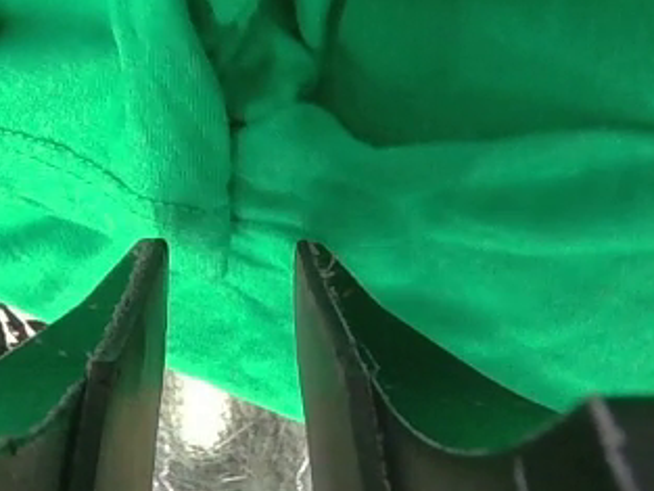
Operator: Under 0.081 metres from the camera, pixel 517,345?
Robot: No.
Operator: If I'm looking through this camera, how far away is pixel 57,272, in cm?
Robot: 19.2 centimetres.
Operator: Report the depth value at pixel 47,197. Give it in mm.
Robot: 164 millimetres.
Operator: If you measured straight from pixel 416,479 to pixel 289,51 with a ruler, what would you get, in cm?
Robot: 9.1 centimetres.
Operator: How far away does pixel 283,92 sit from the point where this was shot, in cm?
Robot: 13.4 centimetres.
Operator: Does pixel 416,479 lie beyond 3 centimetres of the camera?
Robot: Yes.
